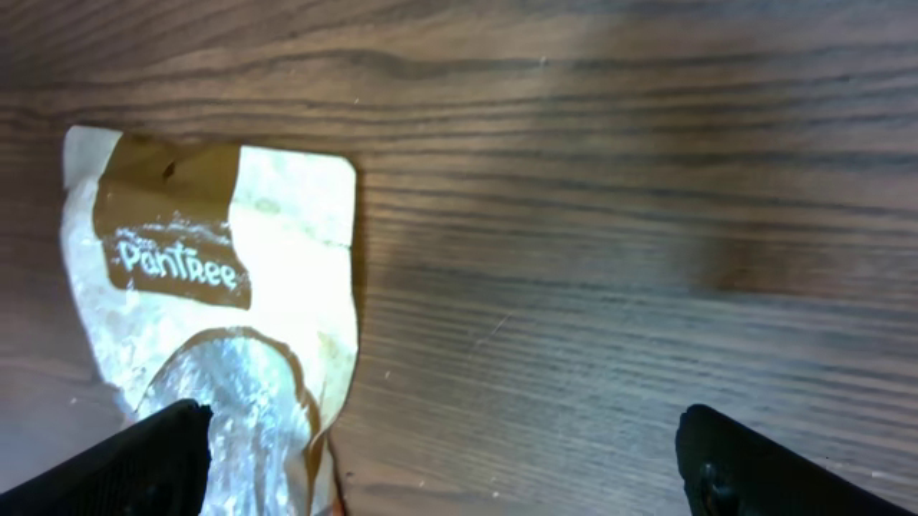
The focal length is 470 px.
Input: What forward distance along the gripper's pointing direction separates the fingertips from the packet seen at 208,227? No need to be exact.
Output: 8 centimeters
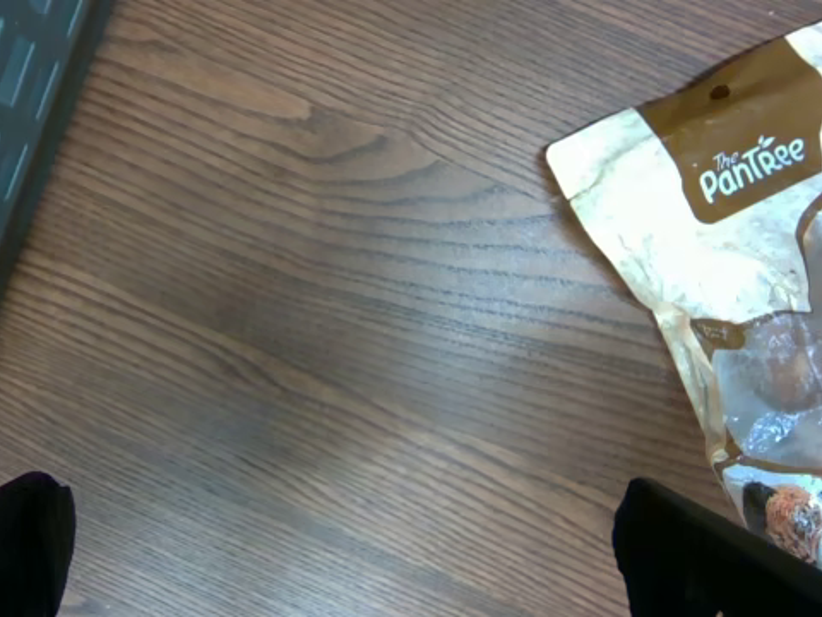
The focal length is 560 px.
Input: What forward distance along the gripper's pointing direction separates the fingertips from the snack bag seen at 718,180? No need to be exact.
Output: 19 centimeters
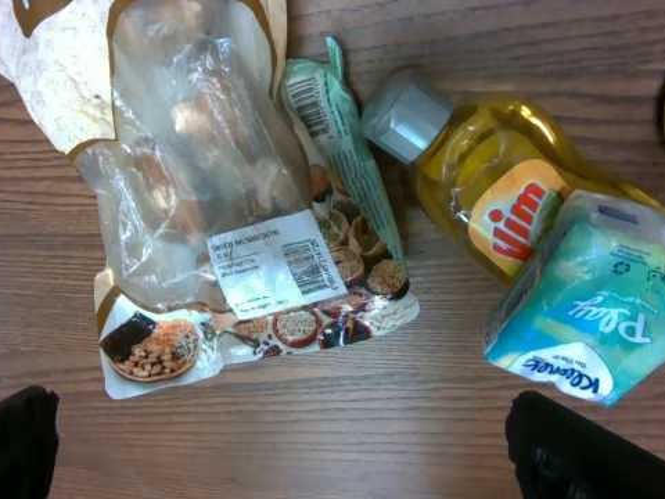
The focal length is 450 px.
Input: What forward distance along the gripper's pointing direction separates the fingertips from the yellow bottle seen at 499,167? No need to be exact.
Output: 9 centimeters
